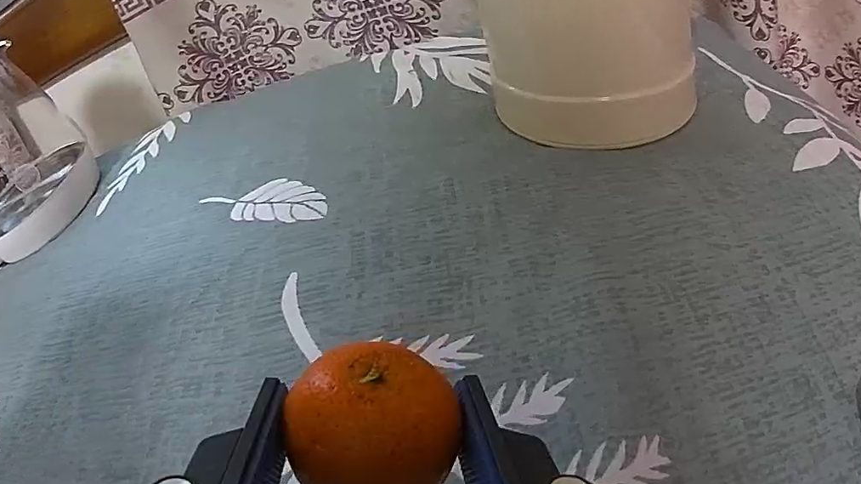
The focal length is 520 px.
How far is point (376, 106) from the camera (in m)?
0.356
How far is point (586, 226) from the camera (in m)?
0.205
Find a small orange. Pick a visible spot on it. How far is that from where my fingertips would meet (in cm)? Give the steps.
Where the fingertips would meet: at (375, 401), depth ≈ 12.9 cm
Small orange: at (373, 419), depth ≈ 9.8 cm
Forward = object depth - fingertip depth = 9.8 - 12.9 = -3.1 cm
Right of the fingertips ≈ -0.1 cm
Down from the fingertips ≈ -0.5 cm
Straight-line distance = sqrt(forward^2 + right^2 + down^2) = sqrt((-3.1)^2 + (-0.1)^2 + (-0.5)^2) = 3.1 cm
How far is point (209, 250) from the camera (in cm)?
28.2
